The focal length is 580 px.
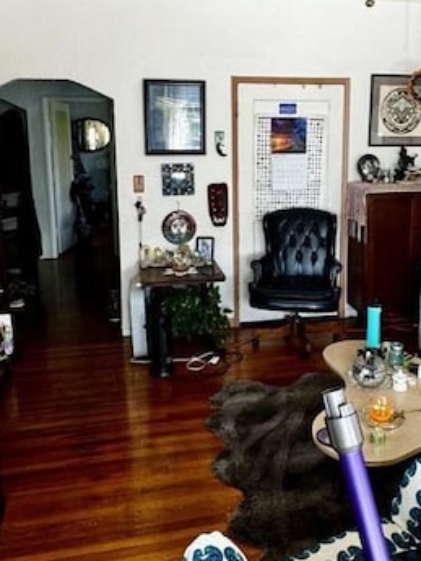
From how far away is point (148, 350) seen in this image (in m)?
4.19

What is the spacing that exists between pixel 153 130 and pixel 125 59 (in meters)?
0.55

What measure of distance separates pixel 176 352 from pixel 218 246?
0.94 m

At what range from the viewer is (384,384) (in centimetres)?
265

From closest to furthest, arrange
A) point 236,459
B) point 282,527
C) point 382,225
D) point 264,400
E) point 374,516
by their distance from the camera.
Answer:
1. point 374,516
2. point 282,527
3. point 236,459
4. point 264,400
5. point 382,225

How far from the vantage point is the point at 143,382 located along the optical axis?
12.7 feet

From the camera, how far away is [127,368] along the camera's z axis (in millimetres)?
4113

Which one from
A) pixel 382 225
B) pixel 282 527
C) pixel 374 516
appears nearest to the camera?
pixel 374 516

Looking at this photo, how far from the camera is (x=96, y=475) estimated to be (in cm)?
288

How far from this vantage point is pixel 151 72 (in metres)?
4.22

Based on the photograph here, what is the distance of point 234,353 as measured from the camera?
4.29 metres

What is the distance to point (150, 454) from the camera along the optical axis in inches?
119

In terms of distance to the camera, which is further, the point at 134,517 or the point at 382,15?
the point at 382,15

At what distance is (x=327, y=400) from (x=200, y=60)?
4138 millimetres

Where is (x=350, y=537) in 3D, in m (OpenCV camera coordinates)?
(0.42, 0.75, 1.78)

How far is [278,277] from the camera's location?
14.6ft

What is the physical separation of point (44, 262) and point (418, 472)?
5.92 m

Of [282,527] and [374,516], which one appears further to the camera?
[282,527]

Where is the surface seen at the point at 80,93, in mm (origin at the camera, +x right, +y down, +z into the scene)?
(-1498, -2226, 6718)

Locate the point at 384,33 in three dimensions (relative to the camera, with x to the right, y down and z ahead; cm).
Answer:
(141, -201, 441)

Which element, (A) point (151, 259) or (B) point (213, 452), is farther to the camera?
(A) point (151, 259)

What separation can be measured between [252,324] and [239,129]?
62.5 inches

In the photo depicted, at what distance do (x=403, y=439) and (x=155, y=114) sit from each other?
9.83 ft
